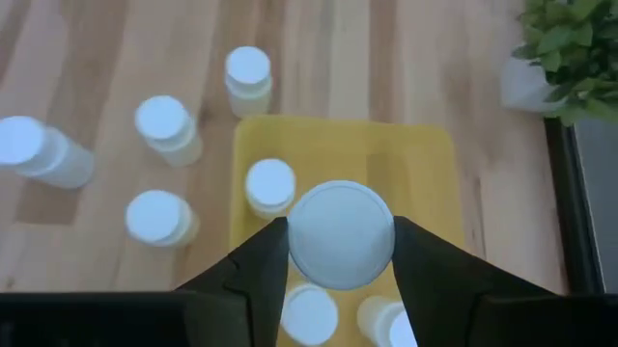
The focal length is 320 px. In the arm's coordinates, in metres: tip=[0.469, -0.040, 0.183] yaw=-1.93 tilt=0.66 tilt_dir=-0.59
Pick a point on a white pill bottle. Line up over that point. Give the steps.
White pill bottle: pixel (340, 236)
Going straight down, the gripper lands at: (341, 228)
Error right in the picture ~ -0.002 m
Error up in the picture ~ -0.003 m
Picture right, in the arm's axes = (cos(yaw), sin(yaw)) = (cos(-1.93), sin(-1.93)) = (-0.352, -0.936)
Picture up, in the arm's axes = (-sin(yaw), cos(yaw)) = (0.936, -0.352)
Move = error right * picture right + error up * picture up = -0.002 * (-0.352, -0.936) + (-0.003) * (0.936, -0.352) = (-0.002, 0.003) m
Target = tip + move = (0.469, -0.040) + (-0.002, 0.003) = (0.467, -0.037) m
Length of the move = sqrt((-0.002)**2 + 0.003**2) = 0.004 m
Lined up before moving (within 0.02 m)? 0.004 < 0.02, so yes
